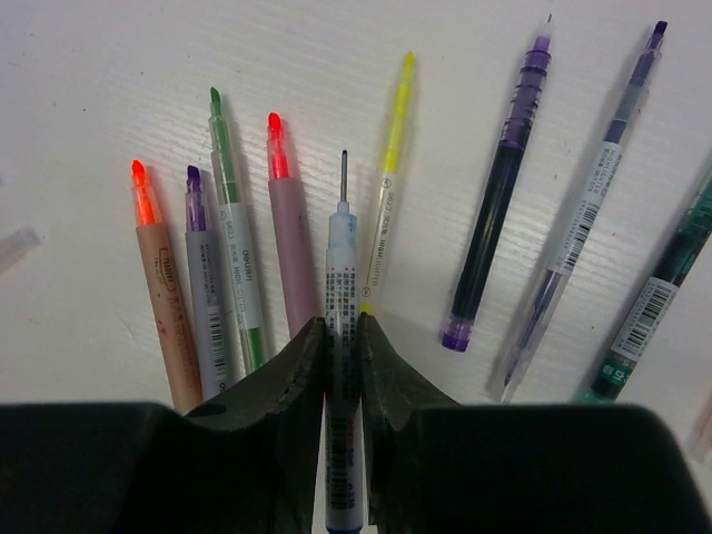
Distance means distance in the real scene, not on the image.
Distance of point [151, 200] relative to point [174, 210]? 0.9 cm
From where this photo was taken, how far away is point [174, 210]? 17.4 cm
How far does the camera sit from point [497, 336]? 16.5 cm
What is the true 3D distance from point [505, 20] to point [497, 336]? 11.5 cm
Give me the range from the camera to point [505, 20]. 15.6 cm
Depth estimate for point [236, 233], please. 16.8 cm
